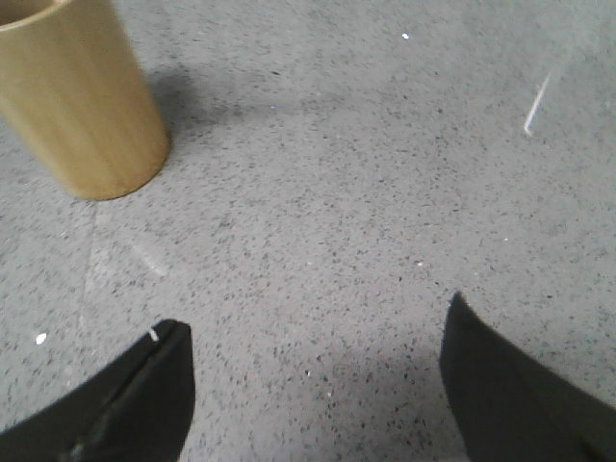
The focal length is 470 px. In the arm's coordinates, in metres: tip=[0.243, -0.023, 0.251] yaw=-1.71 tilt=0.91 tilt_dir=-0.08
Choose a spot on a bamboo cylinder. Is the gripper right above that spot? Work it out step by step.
Bamboo cylinder: pixel (75, 96)
Spot straight below the gripper: (341, 431)
Error right in the picture ≈ -0.125 m
Error up in the picture ≈ 0.149 m
Picture right, in the arm's axes = (cos(yaw), sin(yaw)) = (cos(-1.71), sin(-1.71)) = (-0.139, -0.990)
Picture up, in the arm's axes = (-sin(yaw), cos(yaw)) = (0.990, -0.139)
Move = error right · picture right + error up · picture up = -0.125 · (-0.139, -0.990) + 0.149 · (0.990, -0.139) = (0.165, 0.103) m
New position = tip + move = (0.243, -0.023) + (0.165, 0.103) = (0.408, 0.080) m
Distance to move = √(0.165² + 0.103²) = 0.195 m
Lined up (within 0.02 m)? 0.195 ≥ 0.02, so no
